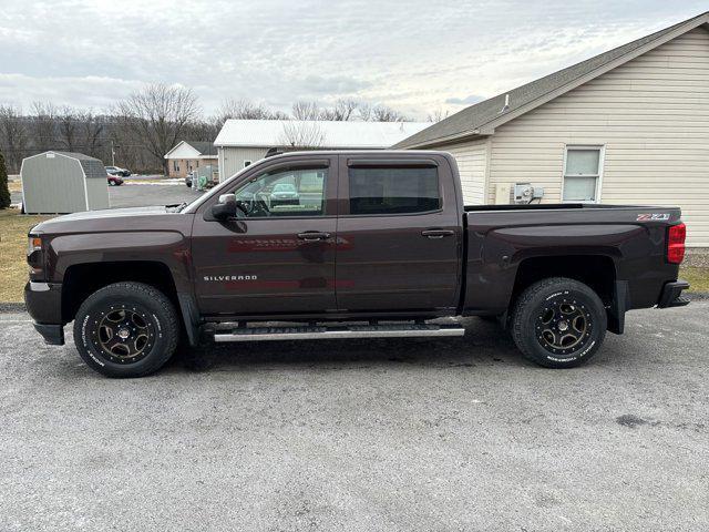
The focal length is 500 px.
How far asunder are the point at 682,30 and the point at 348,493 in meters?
11.6

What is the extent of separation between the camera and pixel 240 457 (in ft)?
10.2

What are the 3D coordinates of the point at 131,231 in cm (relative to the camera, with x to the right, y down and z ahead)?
(-187, -29, 418)

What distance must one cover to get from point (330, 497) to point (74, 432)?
1930 mm

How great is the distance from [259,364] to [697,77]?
37.1 feet

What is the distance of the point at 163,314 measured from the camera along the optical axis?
4230 millimetres

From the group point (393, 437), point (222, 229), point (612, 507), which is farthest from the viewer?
point (222, 229)

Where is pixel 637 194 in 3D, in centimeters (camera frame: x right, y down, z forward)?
(627, -158, 1102)

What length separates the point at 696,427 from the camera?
346 centimetres

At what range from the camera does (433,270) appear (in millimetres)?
4344

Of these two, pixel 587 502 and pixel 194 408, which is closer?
pixel 587 502

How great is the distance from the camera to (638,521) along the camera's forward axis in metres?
2.51

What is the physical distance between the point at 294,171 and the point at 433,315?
1.81 meters

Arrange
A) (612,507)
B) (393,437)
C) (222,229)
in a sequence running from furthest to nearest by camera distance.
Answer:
(222,229), (393,437), (612,507)

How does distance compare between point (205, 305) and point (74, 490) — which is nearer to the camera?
point (74, 490)

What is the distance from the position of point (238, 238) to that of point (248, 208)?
319 millimetres

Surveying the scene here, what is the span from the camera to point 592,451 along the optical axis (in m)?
3.17

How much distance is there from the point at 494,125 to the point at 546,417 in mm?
7873

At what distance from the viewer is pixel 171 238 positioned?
417 cm

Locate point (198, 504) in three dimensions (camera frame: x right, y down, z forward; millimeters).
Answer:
(-832, 1275, 2660)

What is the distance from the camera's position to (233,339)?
4309mm

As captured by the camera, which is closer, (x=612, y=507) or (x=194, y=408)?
(x=612, y=507)

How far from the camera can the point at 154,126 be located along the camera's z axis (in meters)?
78.9
